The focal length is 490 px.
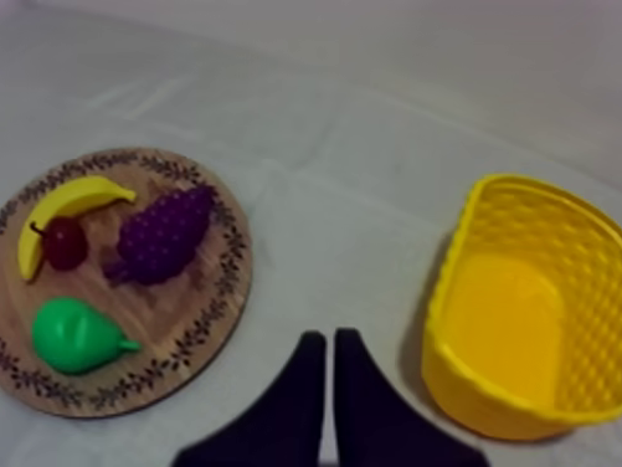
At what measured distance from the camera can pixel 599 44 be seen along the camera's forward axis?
0.467 m

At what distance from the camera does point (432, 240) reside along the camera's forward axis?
1.591 feet

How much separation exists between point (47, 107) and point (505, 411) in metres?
0.637

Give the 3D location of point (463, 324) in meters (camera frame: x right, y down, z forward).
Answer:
(0.141, 0.085, 0.428)

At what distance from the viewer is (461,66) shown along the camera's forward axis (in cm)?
57.0

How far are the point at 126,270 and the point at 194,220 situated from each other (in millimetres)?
78

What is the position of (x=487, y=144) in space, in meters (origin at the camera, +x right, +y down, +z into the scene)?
(0.223, -0.114, 0.580)

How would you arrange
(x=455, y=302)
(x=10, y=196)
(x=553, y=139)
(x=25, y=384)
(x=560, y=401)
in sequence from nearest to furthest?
(x=25, y=384), (x=560, y=401), (x=455, y=302), (x=10, y=196), (x=553, y=139)

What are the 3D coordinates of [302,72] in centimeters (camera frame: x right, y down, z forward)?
(-1.4, -22.0, 63.7)

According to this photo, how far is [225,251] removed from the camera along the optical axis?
447 mm

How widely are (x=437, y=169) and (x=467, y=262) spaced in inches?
5.22

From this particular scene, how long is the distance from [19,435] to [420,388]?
0.353m

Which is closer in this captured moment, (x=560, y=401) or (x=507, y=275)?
(x=560, y=401)

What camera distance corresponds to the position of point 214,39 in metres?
0.676

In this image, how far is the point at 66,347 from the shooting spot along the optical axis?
0.340m

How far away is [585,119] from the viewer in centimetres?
53.6

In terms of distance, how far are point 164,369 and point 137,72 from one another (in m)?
0.432

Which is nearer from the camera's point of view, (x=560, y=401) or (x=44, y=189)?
(x=560, y=401)

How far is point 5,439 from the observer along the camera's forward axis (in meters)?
0.329

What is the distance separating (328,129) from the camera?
0.571 metres

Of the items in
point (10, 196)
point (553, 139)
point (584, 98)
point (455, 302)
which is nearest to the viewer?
point (455, 302)

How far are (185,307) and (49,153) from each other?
287mm

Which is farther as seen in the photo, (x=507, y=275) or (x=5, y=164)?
(x=5, y=164)
